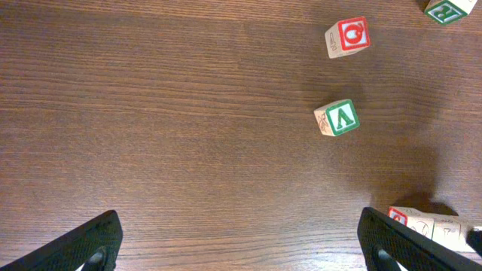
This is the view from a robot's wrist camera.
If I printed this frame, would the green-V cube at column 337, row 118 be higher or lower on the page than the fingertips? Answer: Higher.
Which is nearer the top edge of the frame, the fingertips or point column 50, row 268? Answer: The fingertips.
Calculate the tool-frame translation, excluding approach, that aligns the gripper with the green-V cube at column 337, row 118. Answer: 9.7 cm right, 2.0 cm down.
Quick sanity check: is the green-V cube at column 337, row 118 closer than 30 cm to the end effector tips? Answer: Yes.
